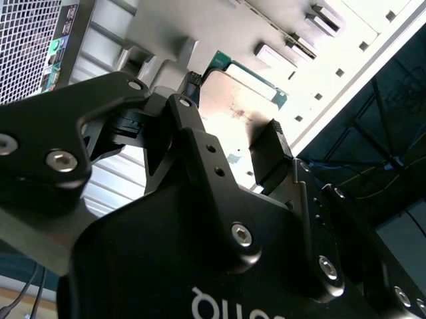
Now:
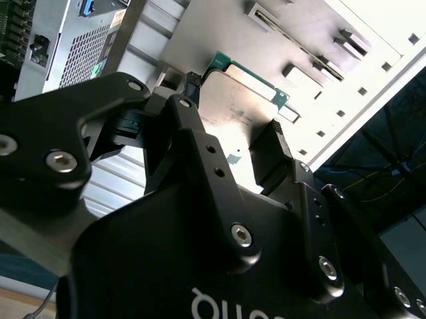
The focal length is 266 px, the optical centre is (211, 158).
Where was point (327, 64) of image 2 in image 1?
[298, 41]
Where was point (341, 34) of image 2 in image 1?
[312, 9]
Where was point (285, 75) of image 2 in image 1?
[256, 54]
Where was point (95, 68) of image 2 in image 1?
[52, 44]
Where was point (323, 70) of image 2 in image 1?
[294, 47]
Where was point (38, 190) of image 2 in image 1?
on the gripper
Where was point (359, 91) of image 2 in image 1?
[337, 72]
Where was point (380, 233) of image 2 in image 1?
[374, 229]
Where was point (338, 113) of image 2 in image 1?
[316, 96]
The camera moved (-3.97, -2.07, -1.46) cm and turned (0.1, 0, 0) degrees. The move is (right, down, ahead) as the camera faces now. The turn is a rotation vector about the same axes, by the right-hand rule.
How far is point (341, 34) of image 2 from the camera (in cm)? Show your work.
Match in image 1: (312, 9)
Lens distortion: small
Corrected for the turn = (312, 9) rotated by (-0.1, 0, 0) degrees = (312, 10)
Parallax in x = 312 - 341 = -29 px
Pixels from centre = 312 - 211 = 101 px
Depth = (focal length * move right - pixels from centre * move ahead) / parallax = (266 * (-3.97) - 101 * (-1.46)) / (-29) = (-1056.02 - (-147.46)) / (-29) = -908.56 / (-29) = 31.3 cm
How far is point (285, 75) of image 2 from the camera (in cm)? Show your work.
Match in image 1: (256, 54)
Lens distortion: small
Corrected for the turn = (256, 54) rotated by (-0.1, 0, 0) degrees = (256, 55)
Parallax in x = 256 - 285 = -29 px
Pixels from centre = 256 - 211 = 45 px
Depth = (focal length * move right - pixels from centre * move ahead) / parallax = (266 * (-3.97) - 45 * (-1.46)) / (-29) = (-1056.02 - (-65.7)) / (-29) = -990.32 / (-29) = 34.1 cm
